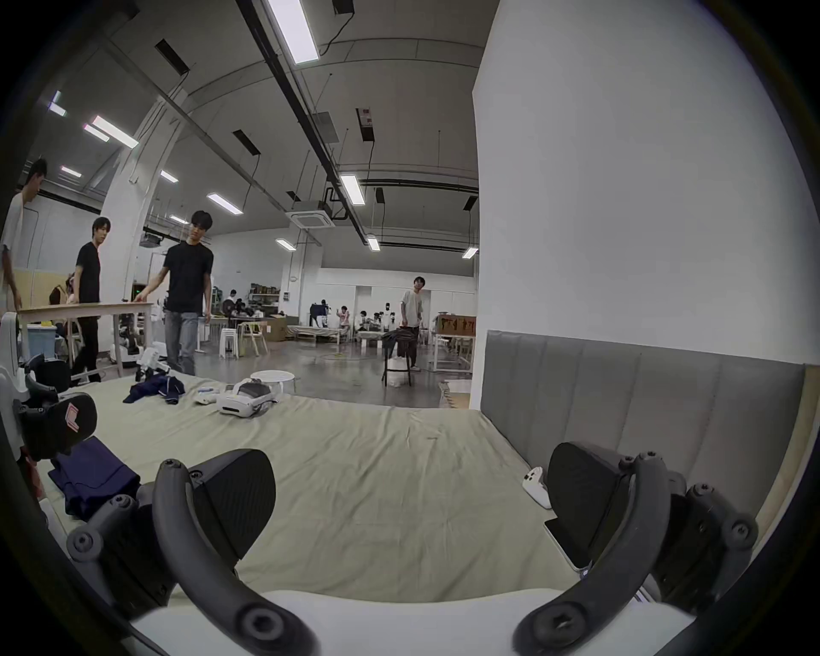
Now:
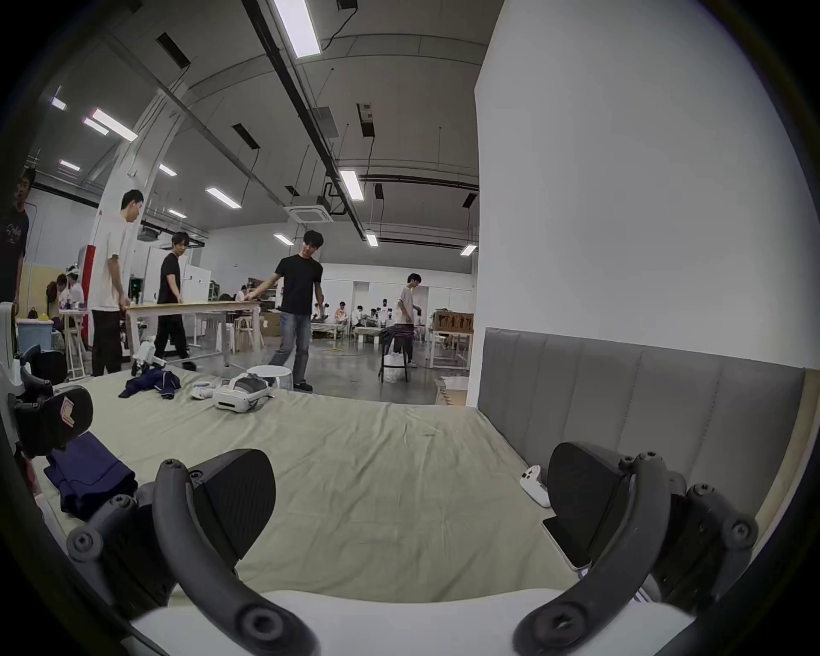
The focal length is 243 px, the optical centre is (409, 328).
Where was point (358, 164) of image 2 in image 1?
[359, 169]
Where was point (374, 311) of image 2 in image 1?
[377, 316]
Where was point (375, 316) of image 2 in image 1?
[378, 320]
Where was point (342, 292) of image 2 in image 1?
[345, 297]
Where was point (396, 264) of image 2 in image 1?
[398, 268]
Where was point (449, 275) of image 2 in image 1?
[451, 278]
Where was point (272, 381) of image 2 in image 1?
[276, 386]
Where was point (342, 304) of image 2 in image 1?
[344, 308]
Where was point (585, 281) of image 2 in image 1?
[584, 282]
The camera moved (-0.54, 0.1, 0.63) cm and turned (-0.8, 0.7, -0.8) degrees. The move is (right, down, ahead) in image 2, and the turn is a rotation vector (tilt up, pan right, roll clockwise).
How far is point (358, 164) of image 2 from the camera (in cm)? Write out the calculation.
Same point in image 1: (359, 169)
Lens distortion: too large to triangulate
Estimated depth ≈ 542.3 cm
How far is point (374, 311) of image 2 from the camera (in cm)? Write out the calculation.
Same point in image 1: (377, 316)
Lens distortion: small
Without the rotation = (377, 316) rotated by (0.8, -0.7, 0.8) degrees = (374, 312)
Shift in y = 312 - 311 = 1 px, too small to triangulate
Estimated depth ≈ 720.2 cm
